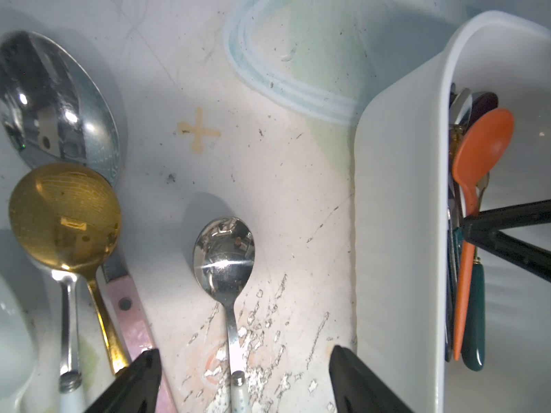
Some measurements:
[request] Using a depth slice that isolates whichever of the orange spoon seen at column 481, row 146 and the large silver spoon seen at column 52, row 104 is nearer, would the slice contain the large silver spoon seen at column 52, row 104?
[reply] yes
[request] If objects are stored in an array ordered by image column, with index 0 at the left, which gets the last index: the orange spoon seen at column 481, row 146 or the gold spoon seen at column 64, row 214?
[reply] the orange spoon
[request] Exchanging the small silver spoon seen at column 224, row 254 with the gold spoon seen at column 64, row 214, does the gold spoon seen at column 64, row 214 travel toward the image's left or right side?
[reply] right
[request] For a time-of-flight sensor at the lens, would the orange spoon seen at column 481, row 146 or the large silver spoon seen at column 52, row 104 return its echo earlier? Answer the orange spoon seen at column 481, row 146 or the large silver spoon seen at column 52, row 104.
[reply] the large silver spoon
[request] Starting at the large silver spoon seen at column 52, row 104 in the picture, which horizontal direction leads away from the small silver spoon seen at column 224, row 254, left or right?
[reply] left
